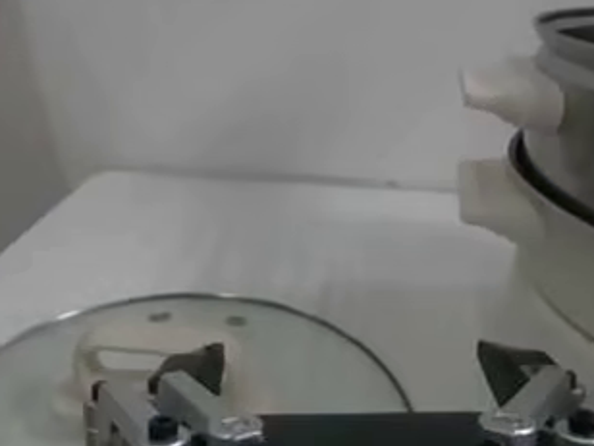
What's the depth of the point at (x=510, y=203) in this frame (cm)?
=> The camera is 32.1 cm from the point at (x=510, y=203).
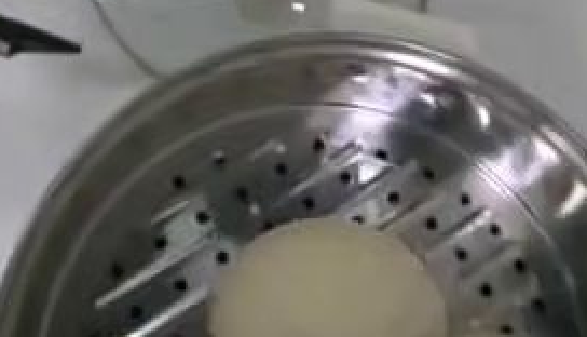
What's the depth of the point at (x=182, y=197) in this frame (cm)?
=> The camera is 35.0 cm from the point at (x=182, y=197).
